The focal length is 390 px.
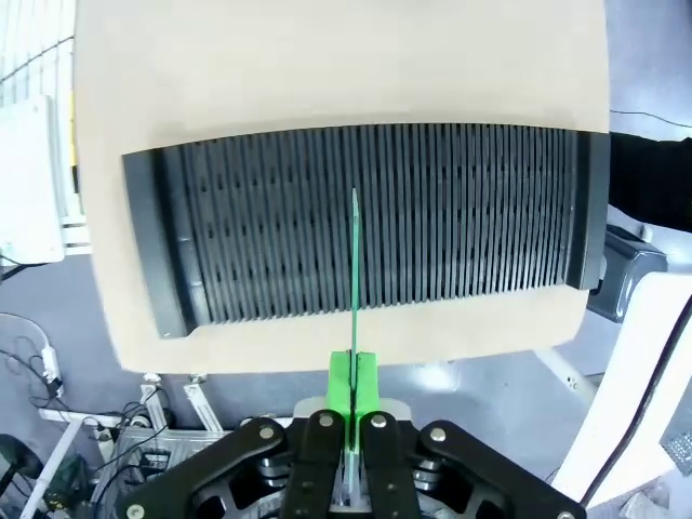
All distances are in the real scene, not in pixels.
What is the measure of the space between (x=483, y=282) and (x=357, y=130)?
0.206 meters

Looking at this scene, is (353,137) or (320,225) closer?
(353,137)

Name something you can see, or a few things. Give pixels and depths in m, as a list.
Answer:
- ribbed rack (368, 222): 0.358 m

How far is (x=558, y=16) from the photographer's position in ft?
1.052

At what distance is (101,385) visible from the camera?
138.8 centimetres

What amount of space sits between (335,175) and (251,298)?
142mm

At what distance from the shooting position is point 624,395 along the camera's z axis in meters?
0.539

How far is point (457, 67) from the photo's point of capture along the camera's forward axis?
1.103ft

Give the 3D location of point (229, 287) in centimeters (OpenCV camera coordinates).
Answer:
(-11.3, 1.6, 36.3)

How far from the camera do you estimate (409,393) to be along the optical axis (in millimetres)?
1566

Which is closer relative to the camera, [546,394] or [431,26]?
[431,26]

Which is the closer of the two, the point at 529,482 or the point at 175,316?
the point at 529,482

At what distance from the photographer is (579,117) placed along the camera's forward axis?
364 millimetres

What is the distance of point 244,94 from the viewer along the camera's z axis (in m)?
0.324

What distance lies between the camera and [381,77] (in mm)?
333

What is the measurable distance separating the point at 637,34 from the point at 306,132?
6.100 ft

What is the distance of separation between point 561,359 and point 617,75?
1327mm

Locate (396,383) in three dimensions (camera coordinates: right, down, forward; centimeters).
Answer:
(20.7, 46.7, 153.9)
